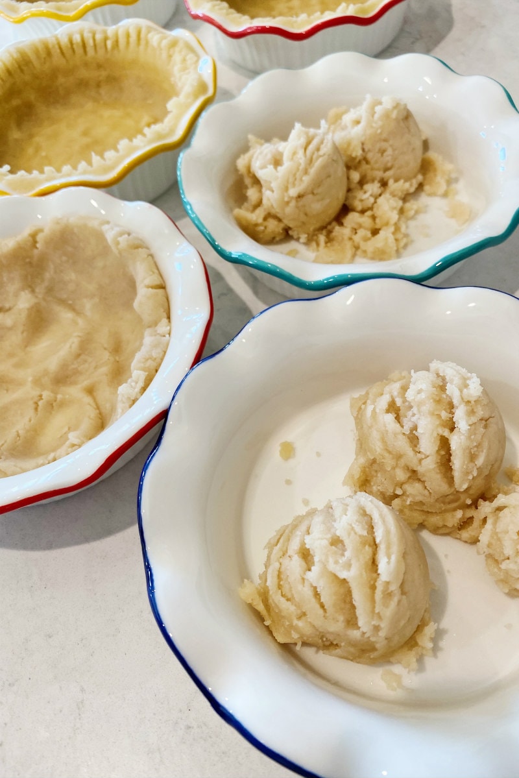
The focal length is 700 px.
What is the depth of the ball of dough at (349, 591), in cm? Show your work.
Endpoints: (240, 591), (430, 591)
Physical size: about 5.8 cm
Apparent size = 430 - 240 = 190 px
Depth = focal length * physical size / apparent size = 700 * 5.8 / 190 = 21.4 cm
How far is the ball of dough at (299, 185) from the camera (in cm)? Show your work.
Endpoints: (290, 131), (331, 221)
Physical size: about 4.2 cm
Apparent size = sqrt((331 - 290)^2 + (221 - 131)^2) = 99 px
Depth = focal length * physical size / apparent size = 700 * 4.2 / 99 = 29.7 cm
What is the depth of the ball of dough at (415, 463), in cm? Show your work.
Endpoints: (435, 361), (435, 534)
Physical size: about 5.7 cm
Apparent size = 534 - 361 = 173 px
Depth = focal length * physical size / apparent size = 700 * 5.7 / 173 = 23.1 cm
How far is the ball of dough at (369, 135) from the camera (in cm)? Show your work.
Endpoints: (333, 138), (422, 138)
Physical size: about 3.9 cm
Apparent size = 422 - 333 = 89 px
Depth = focal length * physical size / apparent size = 700 * 3.9 / 89 = 30.7 cm
